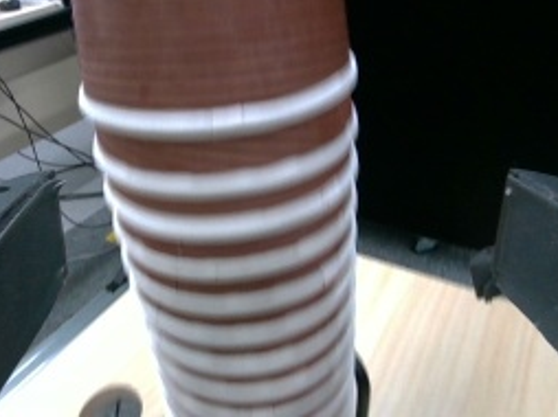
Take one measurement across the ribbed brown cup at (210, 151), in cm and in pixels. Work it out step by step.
Physical size ≈ 7.5 cm
Opposite edges: (102, 164), (353, 136)
Size in pixels = √((353 - 102)² + (164 - 136)²) = 253 px
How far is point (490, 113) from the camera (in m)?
0.58
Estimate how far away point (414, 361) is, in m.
0.37
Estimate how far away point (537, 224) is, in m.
0.08
